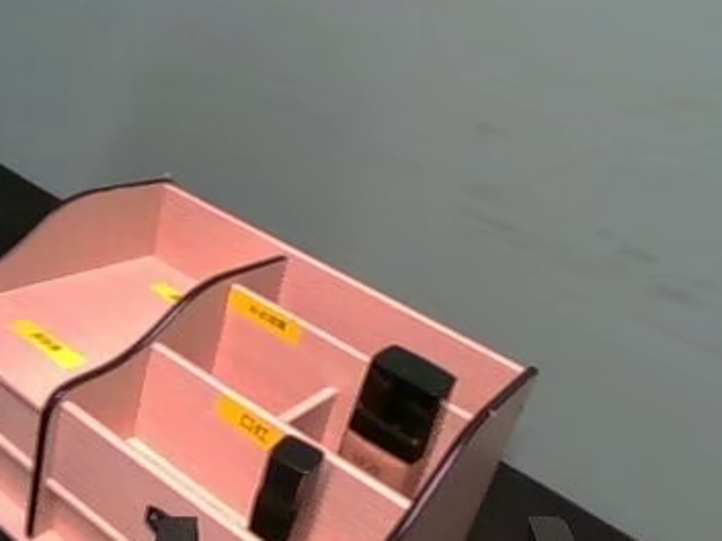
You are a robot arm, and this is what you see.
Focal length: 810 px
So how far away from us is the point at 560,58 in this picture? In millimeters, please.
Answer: about 541 mm
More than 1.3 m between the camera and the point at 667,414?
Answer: nope
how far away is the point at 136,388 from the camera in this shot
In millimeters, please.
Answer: about 415 mm
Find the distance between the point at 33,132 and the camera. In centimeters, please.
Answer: about 82.9 cm
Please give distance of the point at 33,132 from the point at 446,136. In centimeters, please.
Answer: about 46.8 cm
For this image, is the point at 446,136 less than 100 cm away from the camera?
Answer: yep
